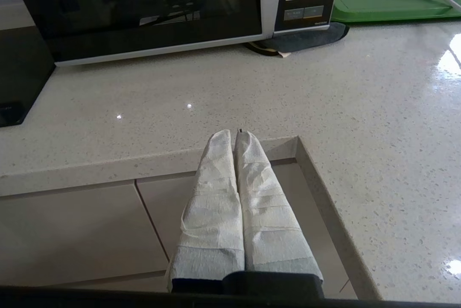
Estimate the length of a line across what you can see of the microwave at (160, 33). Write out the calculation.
Actual size ≈ 41.0 cm
Edge pixels: (40, 33), (290, 33)
Size in the image = 290 - 40 = 250 px
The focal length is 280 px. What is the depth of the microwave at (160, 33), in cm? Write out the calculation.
Distance = focal length × actual size / size in the image = 280 × 41.0 / 250 = 45.9 cm
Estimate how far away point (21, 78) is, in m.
0.499
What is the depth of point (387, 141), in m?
0.311
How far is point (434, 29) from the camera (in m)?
0.479
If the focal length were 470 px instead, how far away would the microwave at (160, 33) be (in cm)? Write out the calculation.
Distance = focal length × actual size / size in the image = 470 × 41.0 / 250 = 77.1 cm
